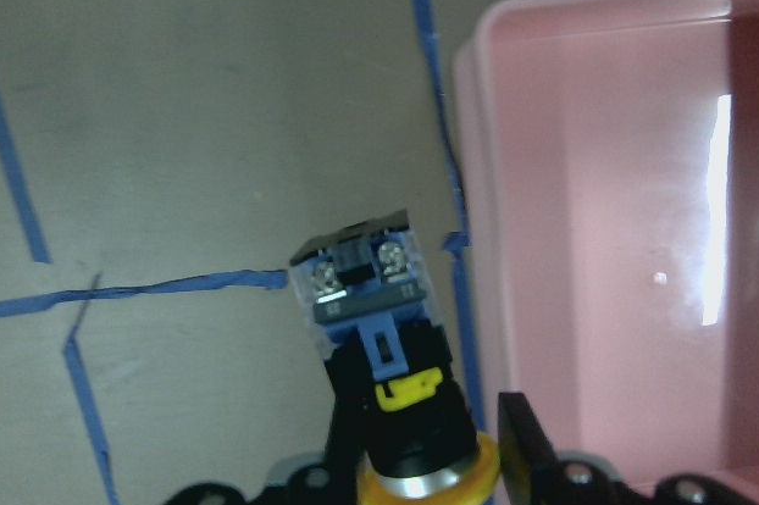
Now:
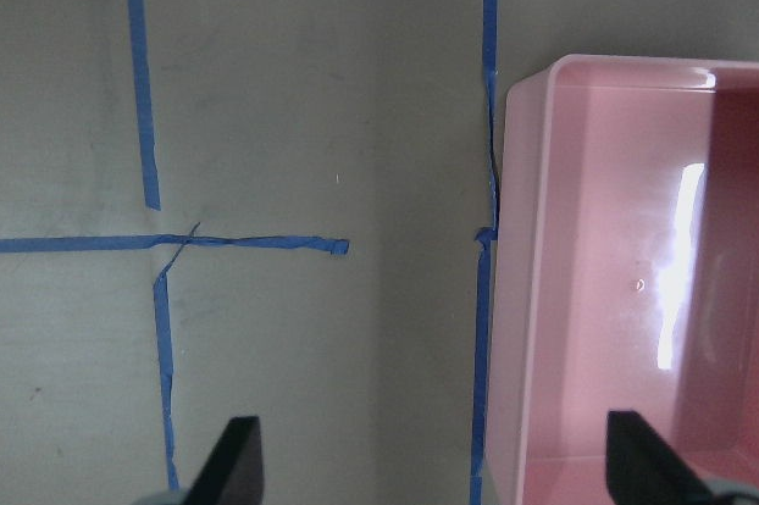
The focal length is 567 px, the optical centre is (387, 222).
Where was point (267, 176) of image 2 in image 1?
[172, 206]
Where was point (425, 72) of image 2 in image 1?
[345, 49]
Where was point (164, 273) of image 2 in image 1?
[71, 337]
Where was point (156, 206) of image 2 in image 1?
[45, 259]
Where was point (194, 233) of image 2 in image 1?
[98, 285]
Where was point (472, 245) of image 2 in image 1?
[441, 257]
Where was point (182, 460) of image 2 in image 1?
out of view
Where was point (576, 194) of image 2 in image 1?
[563, 176]
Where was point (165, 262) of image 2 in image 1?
[70, 324]
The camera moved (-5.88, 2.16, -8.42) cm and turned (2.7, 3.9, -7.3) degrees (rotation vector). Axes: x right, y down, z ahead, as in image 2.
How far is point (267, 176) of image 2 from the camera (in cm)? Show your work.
Same point in image 1: (172, 206)
Lens distortion: small
Without the rotation = (172, 206) rotated by (-2.7, -3.9, 7.3) degrees = (129, 202)
Parallax in x = 129 - 267 = -138 px
Pixels from centre = 129 - 387 = -258 px
Depth = (focal length * move right - pixels from centre * move ahead) / parallax = (567 * (-5.88) - (-258) * (-8.42)) / (-138) = (-3333.96 - 2172.36) / (-138) = -5506.32 / (-138) = 39.9 cm
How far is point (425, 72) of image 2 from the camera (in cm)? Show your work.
Same point in image 1: (345, 49)
Lens distortion: small
Without the rotation = (345, 49) rotated by (-2.7, -3.9, 7.3) degrees = (327, 70)
Parallax in x = 327 - 425 = -98 px
Pixels from centre = 327 - 387 = -60 px
Depth = (focal length * move right - pixels from centre * move ahead) / parallax = (567 * (-5.88) - (-60) * (-8.42)) / (-98) = (-3333.96 - 505.2) / (-98) = -3839.16 / (-98) = 39.2 cm
